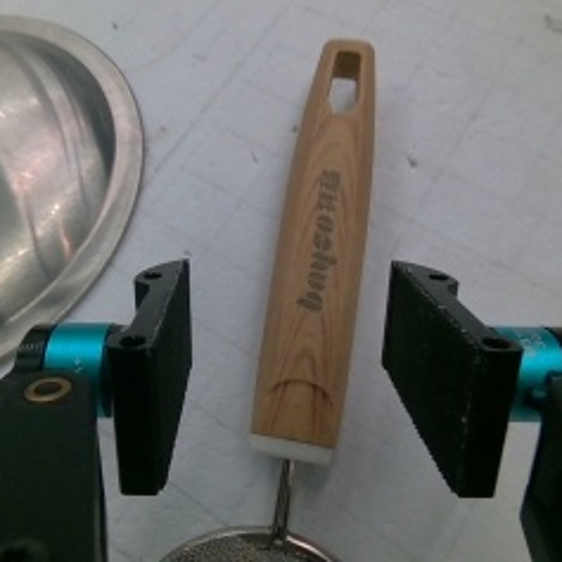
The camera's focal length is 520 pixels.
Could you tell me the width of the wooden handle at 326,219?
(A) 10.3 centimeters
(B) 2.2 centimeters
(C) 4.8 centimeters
B
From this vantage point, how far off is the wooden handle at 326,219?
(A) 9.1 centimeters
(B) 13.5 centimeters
B
